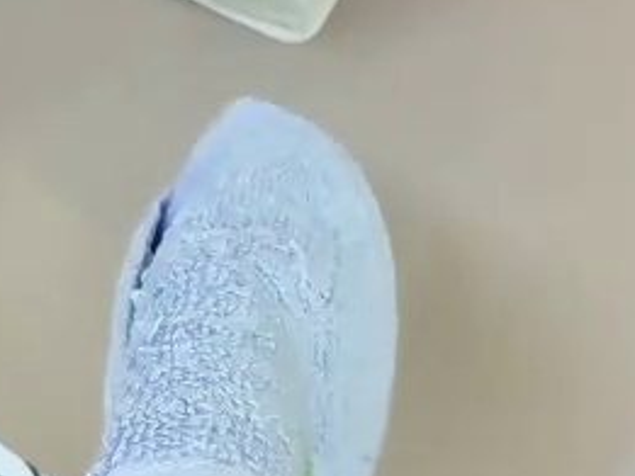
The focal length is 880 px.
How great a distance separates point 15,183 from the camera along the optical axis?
55.6cm

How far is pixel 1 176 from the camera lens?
0.556 m

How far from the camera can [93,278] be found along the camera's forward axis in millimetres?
555

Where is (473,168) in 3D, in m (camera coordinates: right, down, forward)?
(0.097, -0.042, 0.541)

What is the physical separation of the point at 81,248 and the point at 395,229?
0.200m

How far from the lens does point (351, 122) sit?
1.780ft

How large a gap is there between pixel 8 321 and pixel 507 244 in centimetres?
32.6

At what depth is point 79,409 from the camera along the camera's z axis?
55.9cm

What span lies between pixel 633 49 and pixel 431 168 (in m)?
0.153

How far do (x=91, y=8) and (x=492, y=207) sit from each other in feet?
0.937

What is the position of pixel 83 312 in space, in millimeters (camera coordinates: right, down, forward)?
(-150, 48, 556)

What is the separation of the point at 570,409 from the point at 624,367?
4.3 centimetres

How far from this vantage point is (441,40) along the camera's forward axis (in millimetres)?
539

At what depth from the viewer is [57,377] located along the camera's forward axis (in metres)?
0.559

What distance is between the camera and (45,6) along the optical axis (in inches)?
21.67

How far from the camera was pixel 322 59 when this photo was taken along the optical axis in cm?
54.3

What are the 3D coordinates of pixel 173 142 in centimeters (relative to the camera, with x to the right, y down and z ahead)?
(-8.9, -6.1, 54.9)

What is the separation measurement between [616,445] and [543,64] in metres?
0.246
